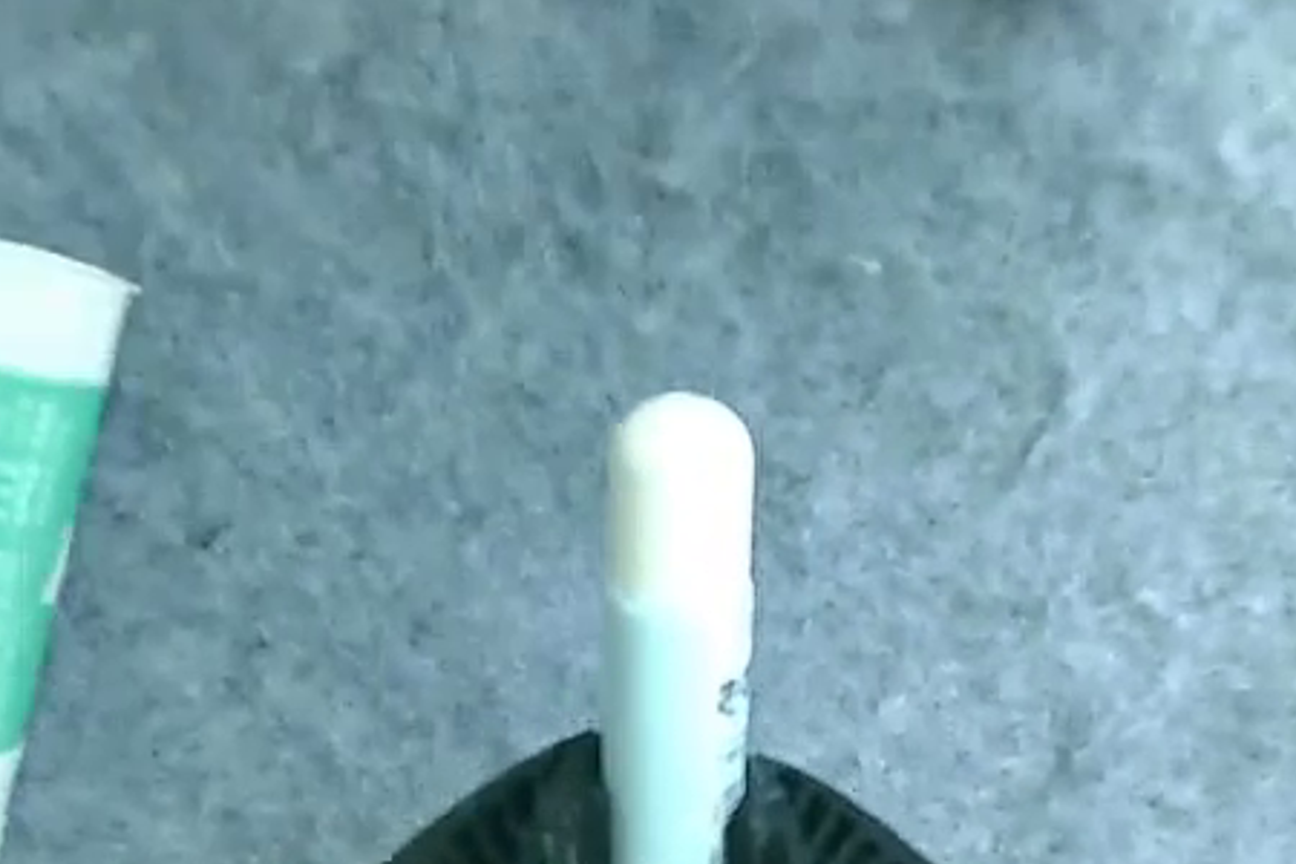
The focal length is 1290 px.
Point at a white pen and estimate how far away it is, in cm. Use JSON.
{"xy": [678, 583], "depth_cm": 11.0}
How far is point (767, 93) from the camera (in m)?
0.152
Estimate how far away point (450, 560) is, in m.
0.163
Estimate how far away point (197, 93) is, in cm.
15.2
